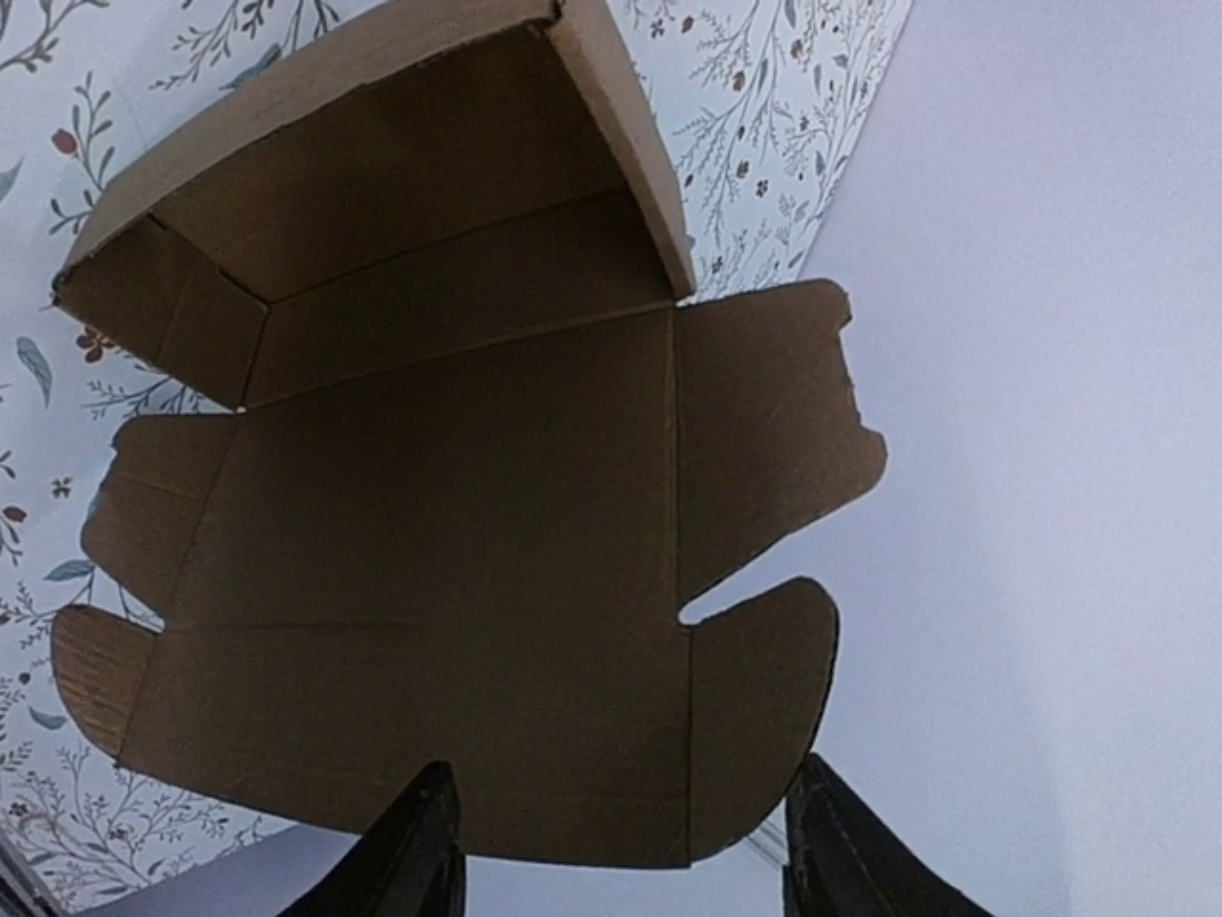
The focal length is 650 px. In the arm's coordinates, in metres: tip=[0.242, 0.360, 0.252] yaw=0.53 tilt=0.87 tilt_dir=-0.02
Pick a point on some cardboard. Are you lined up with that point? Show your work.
Cardboard: at (493, 459)
Going straight down, the gripper lands at: (178, 287)
Gap right in the image ≈ 0.043 m
Gap up in the image ≈ -0.024 m
Image right, in the arm's axes = (cos(yaw), sin(yaw)) = (cos(0.53), sin(0.53)) = (0.863, 0.506)
Image up, in the arm's axes = (-sin(yaw), cos(yaw)) = (-0.506, 0.863)
Move = gap right × image right + gap up × image up = 0.043 × (0.863, 0.506) + (-0.024) × (-0.506, 0.863) = (0.049, 0.001) m
Goal = tip + move = (0.242, 0.360) + (0.049, 0.001) = (0.291, 0.361) m
Distance to move = √(0.049² + 0.001²) = 0.049 m
Lined up (within 0.02 m)? 0.049 ≥ 0.02, so no
